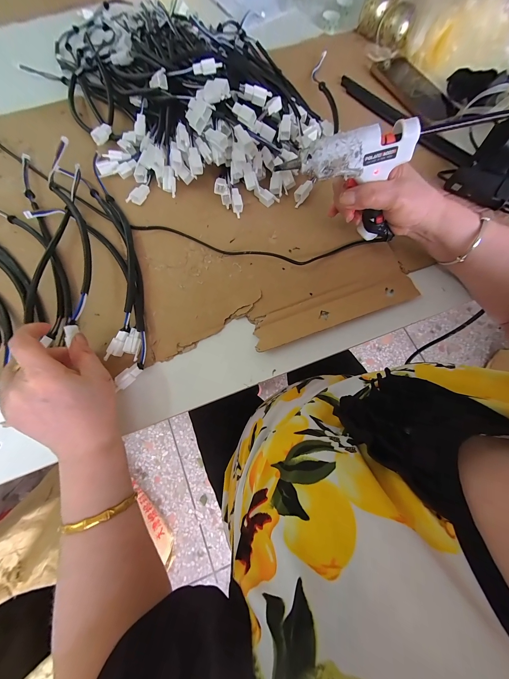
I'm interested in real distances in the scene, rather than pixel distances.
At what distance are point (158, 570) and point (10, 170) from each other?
1.909 feet

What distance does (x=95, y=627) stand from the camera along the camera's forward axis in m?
0.170

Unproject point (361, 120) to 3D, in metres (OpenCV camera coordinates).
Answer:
(0.191, -0.391, 0.407)

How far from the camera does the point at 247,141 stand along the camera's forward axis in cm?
29.3

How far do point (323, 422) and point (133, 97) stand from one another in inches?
20.96

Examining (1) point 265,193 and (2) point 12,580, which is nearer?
(1) point 265,193

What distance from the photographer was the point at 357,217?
0.872 ft

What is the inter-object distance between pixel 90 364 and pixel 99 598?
183 millimetres

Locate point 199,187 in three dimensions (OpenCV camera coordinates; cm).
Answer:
(-8.2, -23.1, 34.9)

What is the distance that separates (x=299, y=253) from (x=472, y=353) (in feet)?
4.100

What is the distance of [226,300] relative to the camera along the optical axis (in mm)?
301

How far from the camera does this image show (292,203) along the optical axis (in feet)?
1.127

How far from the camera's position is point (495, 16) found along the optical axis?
397mm

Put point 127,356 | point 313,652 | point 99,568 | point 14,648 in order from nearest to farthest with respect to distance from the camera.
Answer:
point 313,652, point 99,568, point 127,356, point 14,648

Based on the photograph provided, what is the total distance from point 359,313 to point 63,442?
33.4cm

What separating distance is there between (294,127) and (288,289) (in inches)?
10.18

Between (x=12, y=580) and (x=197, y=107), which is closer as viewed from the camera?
(x=197, y=107)

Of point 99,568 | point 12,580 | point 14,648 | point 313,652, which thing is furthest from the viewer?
point 14,648

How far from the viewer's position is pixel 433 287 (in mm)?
311

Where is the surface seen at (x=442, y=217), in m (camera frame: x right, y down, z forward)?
(0.202, -0.132, 0.247)

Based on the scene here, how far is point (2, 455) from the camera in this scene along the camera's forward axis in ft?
0.873

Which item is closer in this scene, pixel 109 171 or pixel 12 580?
pixel 109 171

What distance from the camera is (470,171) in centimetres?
31.7
